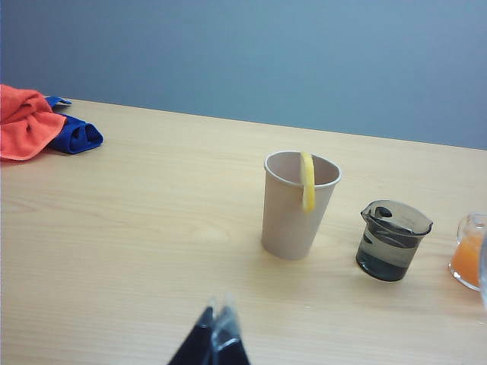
the paper cup depth along approach from fingertips (inches) ... 7.6
the paper cup side-to-side offset from the jaws (inches; count right as positive) ... +1.8
